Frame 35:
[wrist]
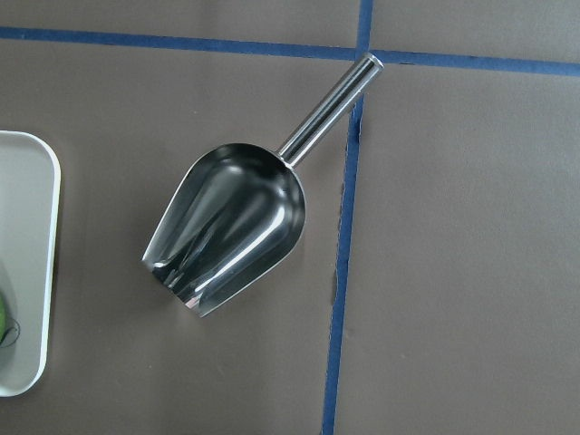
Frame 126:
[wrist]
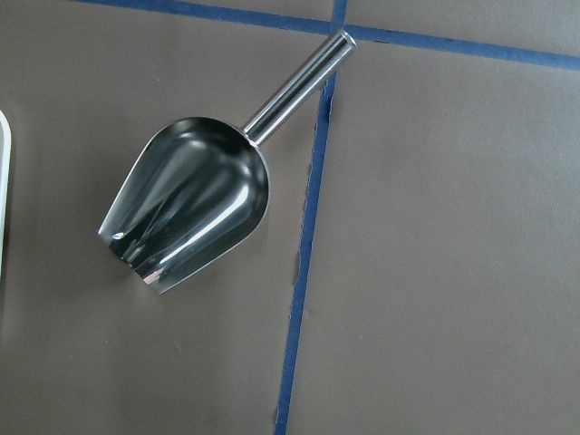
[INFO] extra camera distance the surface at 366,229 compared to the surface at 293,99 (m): 0.060
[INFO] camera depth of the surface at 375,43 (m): 0.340
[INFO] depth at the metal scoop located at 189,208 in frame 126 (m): 0.322
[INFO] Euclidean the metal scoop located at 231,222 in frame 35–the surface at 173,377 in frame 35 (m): 0.154
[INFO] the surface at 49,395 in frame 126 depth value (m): 0.368
